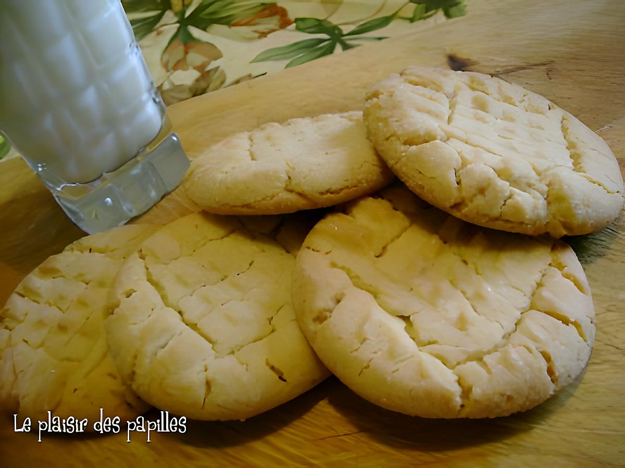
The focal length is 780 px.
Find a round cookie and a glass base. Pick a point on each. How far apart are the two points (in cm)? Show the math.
Round cookie: at (440, 309), depth ~ 20.8 cm
Glass base: at (124, 188), depth ~ 26.2 cm
Gap in the image plane ~ 10.4 cm
Depth gap = 26.2 - 20.8 = 5.4 cm
Straight-line distance = sqrt(gap in the image plane**2 + depth gap**2) = sqrt(10.4**2 + 5.4**2) = 11.7 cm
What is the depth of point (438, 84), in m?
0.243
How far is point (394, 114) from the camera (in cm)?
22.4
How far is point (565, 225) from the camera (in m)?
0.216
